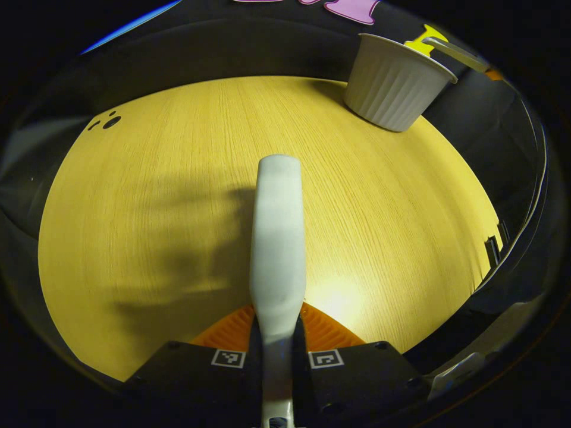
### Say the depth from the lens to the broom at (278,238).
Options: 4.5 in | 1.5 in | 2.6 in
4.5 in

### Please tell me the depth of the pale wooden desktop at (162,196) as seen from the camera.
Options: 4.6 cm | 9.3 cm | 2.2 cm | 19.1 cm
19.1 cm

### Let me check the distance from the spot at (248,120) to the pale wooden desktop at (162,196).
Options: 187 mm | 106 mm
187 mm

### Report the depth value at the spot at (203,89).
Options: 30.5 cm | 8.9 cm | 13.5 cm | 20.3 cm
30.5 cm

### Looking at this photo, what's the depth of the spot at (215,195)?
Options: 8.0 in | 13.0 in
8.0 in

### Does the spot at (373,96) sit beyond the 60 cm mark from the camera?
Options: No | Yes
No

